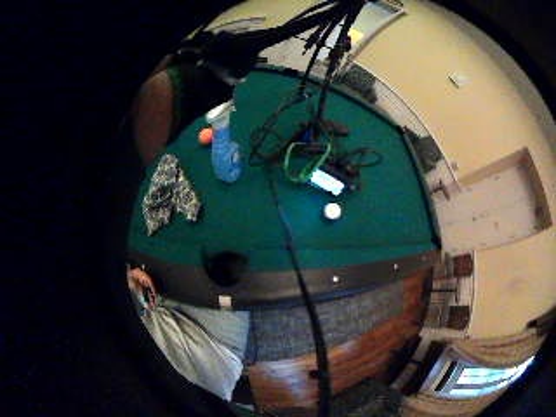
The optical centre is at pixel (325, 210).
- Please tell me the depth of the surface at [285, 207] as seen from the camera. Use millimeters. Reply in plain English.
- Seen from the camera, the surface at [285, 207] lies at a depth of 394 millimeters.
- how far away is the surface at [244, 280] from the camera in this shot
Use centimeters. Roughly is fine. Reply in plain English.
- The camera is separated from the surface at [244, 280] by 27 centimeters.
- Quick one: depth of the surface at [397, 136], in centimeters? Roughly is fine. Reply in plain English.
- Measured from the camera, the surface at [397, 136] is 101 centimeters away.
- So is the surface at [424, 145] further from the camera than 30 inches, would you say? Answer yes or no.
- yes
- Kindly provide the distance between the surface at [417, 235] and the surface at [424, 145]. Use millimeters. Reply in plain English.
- Between the surface at [417, 235] and the surface at [424, 145], the distance is 2298 millimeters.
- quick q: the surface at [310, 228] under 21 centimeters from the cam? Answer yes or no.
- no
